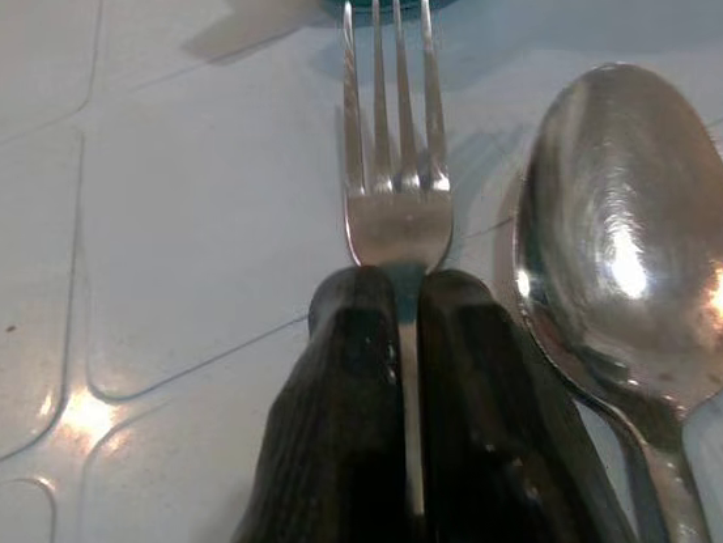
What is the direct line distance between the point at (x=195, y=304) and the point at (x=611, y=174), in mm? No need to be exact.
89
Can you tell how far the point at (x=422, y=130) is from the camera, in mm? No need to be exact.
138
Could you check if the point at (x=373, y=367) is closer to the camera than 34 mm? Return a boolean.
false
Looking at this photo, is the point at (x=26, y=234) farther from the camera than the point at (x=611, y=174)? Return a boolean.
true
